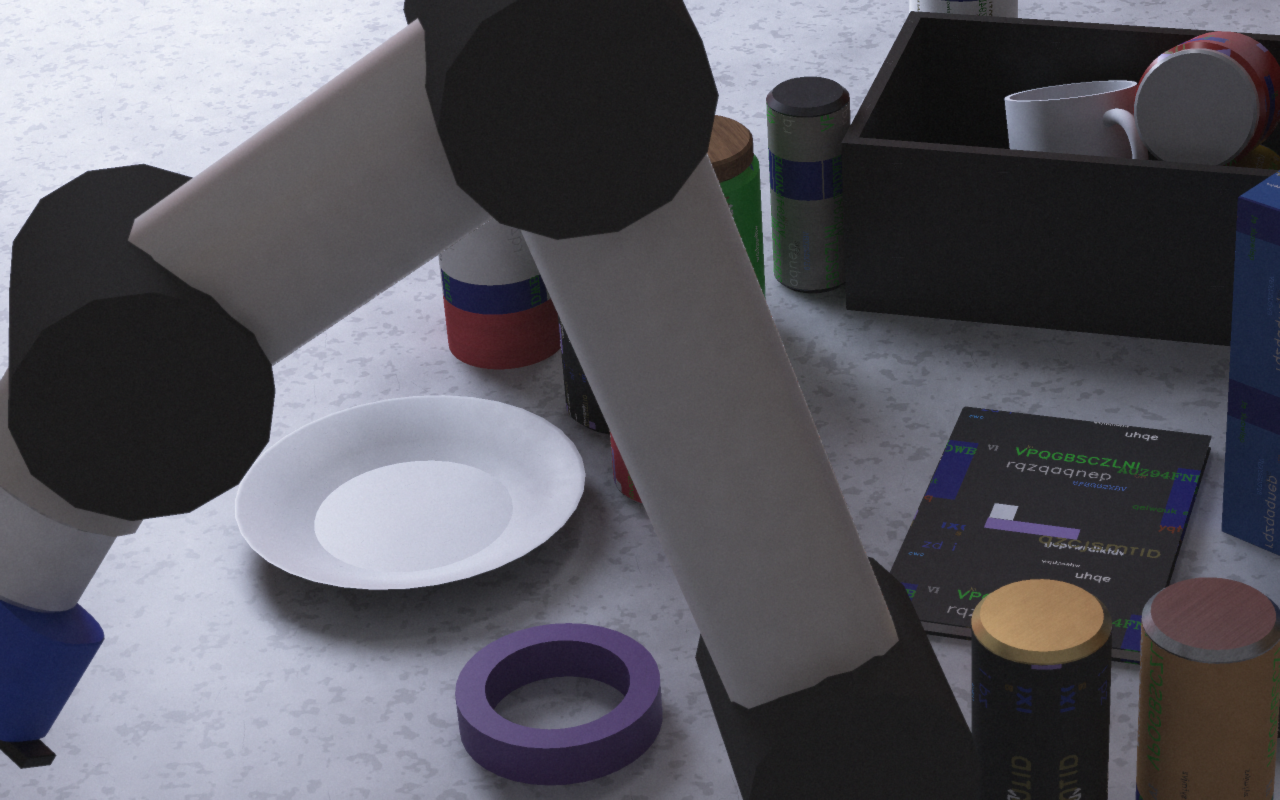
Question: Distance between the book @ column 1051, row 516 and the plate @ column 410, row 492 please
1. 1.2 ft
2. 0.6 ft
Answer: 1

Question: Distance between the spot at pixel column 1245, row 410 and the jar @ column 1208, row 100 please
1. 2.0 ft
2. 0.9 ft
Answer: 2

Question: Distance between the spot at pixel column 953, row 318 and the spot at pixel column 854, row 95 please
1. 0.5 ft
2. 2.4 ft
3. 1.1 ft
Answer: 3

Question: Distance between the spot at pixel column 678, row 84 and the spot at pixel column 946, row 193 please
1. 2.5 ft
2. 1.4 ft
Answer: 1

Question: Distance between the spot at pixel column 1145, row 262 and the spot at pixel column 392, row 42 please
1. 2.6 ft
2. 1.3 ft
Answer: 1

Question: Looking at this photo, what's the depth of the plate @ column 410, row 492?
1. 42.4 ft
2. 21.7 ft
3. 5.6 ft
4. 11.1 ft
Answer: 3

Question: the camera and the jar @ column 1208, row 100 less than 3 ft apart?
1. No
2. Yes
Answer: 1

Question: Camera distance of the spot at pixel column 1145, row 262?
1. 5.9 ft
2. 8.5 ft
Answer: 1

